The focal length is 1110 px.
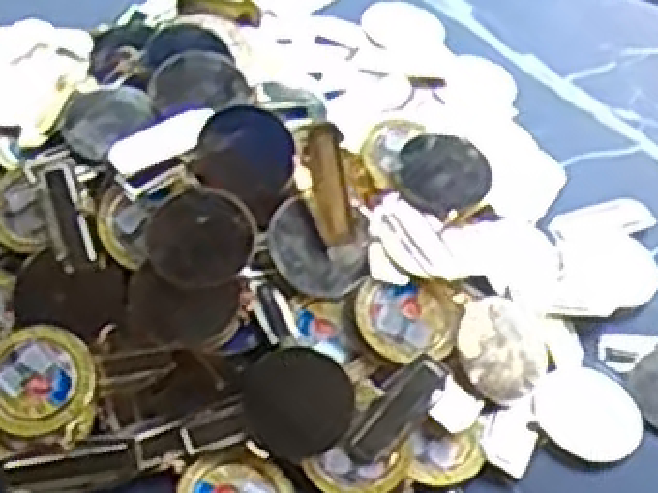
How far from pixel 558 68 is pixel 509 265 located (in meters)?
0.140

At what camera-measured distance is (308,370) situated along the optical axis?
37.7 centimetres

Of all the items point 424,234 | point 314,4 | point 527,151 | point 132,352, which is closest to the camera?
point 132,352

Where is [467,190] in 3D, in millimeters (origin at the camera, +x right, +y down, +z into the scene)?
(52, -21, 422)

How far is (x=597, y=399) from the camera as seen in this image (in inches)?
15.89

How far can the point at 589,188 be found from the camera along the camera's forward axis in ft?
1.547

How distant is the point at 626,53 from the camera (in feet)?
1.762

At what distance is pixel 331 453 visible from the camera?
36.7 centimetres

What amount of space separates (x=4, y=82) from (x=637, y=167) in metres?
0.269

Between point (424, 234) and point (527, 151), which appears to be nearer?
point (424, 234)

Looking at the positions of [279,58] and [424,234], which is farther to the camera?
[279,58]

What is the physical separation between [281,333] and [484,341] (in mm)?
73

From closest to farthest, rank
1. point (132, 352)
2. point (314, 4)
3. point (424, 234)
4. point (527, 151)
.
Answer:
point (132, 352) → point (424, 234) → point (527, 151) → point (314, 4)

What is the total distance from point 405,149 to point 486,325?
77 mm

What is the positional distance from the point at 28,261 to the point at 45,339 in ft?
0.103

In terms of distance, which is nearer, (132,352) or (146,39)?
(132,352)

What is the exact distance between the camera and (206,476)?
35.8 centimetres

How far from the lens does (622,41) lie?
0.541 metres

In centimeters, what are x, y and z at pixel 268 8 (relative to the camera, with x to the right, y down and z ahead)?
(-2.8, -10.9, 50.8)

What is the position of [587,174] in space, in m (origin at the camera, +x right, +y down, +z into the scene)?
(0.109, -0.030, 0.477)

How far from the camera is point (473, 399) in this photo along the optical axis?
0.387m

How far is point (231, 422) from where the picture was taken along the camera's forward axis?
366 millimetres

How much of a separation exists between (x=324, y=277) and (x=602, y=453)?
0.115m
